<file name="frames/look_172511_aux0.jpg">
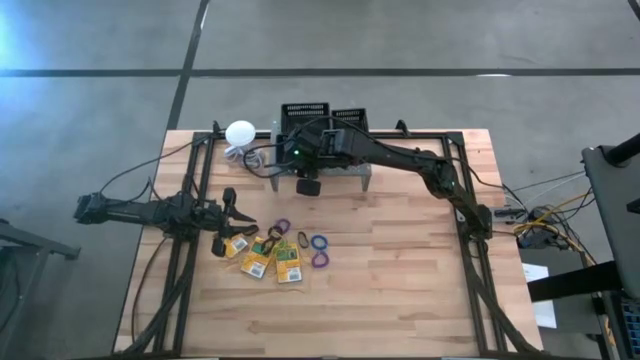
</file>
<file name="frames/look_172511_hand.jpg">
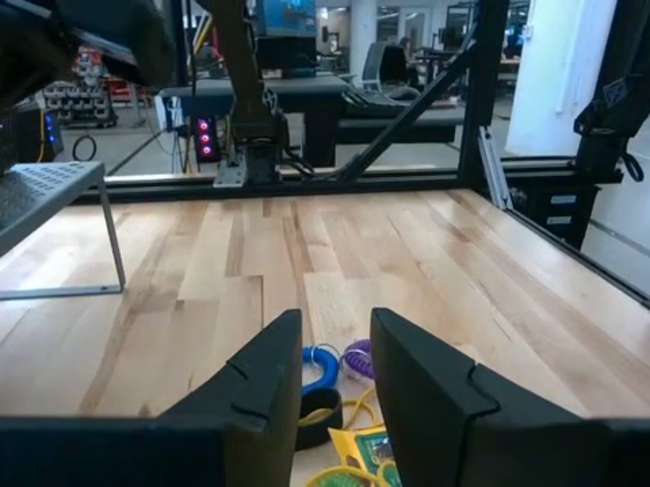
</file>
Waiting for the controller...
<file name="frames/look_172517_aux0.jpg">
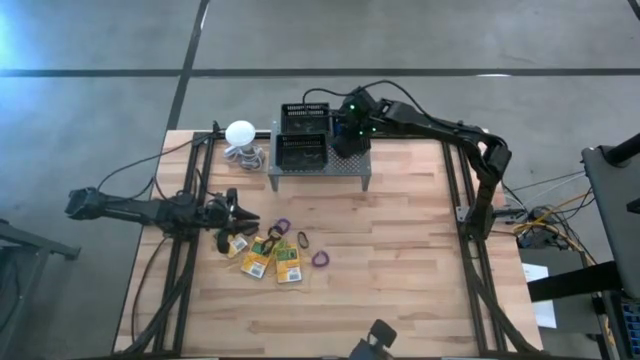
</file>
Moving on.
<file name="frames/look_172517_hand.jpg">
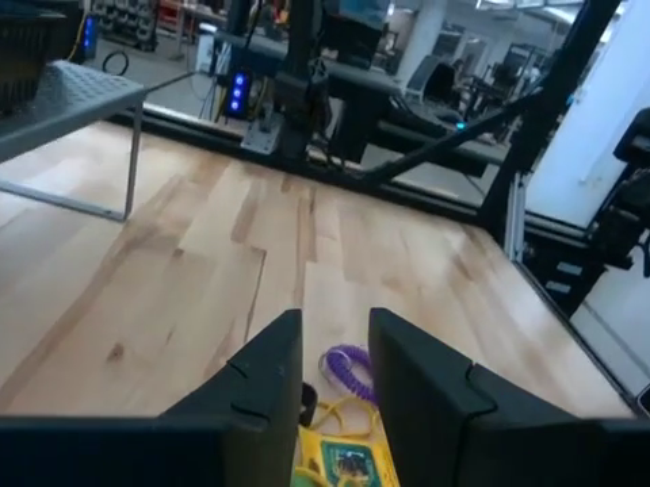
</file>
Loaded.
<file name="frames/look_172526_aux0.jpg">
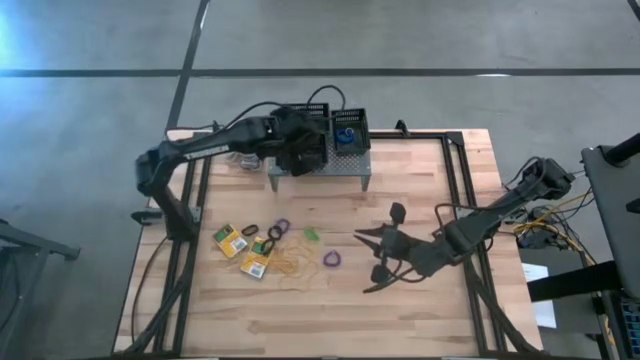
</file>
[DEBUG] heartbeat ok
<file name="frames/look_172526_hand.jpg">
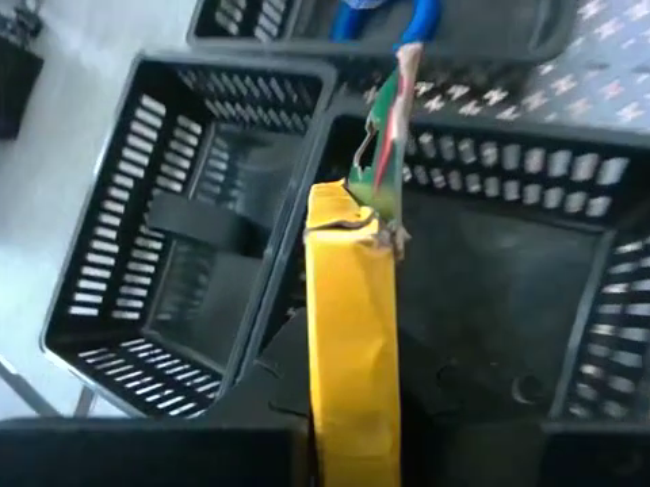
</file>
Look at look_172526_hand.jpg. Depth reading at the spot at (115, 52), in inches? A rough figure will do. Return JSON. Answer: {"answer_in": 70}
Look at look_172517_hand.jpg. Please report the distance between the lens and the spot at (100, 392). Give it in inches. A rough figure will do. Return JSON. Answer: {"answer_in": 10}
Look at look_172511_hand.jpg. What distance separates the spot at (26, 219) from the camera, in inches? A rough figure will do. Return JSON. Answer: {"answer_in": 11}
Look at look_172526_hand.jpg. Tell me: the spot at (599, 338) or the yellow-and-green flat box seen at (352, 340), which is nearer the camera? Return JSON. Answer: {"answer": "yellow-and-green flat box seen at (352, 340)"}
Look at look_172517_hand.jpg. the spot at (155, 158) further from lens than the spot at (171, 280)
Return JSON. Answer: {"answer": true}
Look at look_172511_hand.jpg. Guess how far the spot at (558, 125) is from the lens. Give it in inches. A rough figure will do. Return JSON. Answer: {"answer_in": 146}
